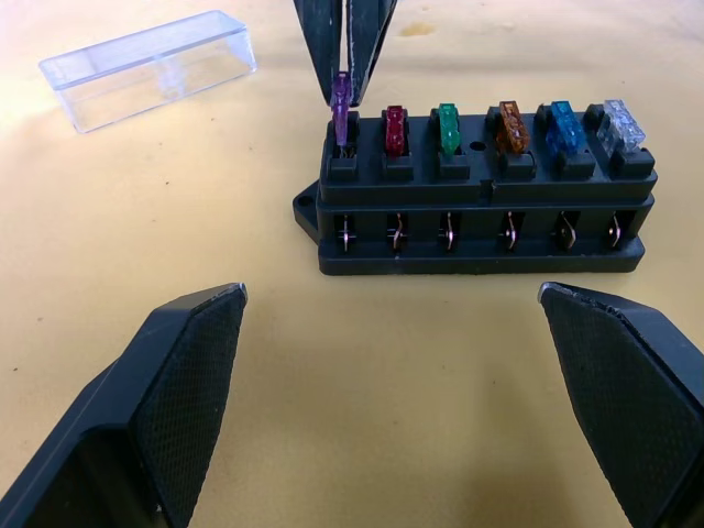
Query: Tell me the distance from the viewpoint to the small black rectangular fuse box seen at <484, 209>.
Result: Roughly 119 millimetres from the viewpoint.
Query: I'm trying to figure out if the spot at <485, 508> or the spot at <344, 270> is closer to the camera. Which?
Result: The spot at <485, 508> is the nearer one.
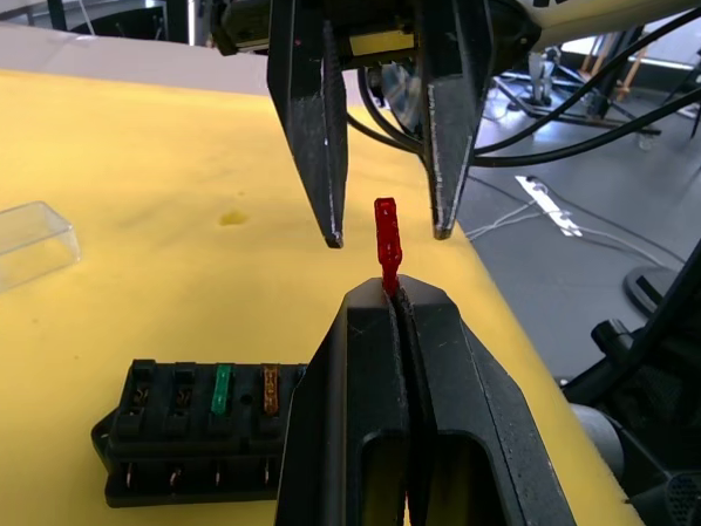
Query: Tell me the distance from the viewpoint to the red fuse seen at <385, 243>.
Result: Roughly 92 millimetres from the viewpoint.
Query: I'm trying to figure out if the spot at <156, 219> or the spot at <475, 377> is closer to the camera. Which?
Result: The spot at <475, 377> is the nearer one.
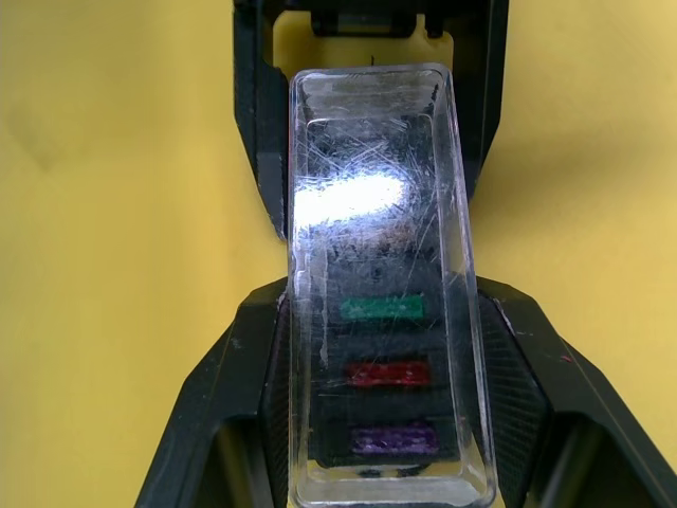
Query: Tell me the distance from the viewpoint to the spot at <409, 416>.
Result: Roughly 85 millimetres from the viewpoint.
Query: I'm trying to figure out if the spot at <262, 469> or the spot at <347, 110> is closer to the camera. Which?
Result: The spot at <262, 469> is the nearer one.
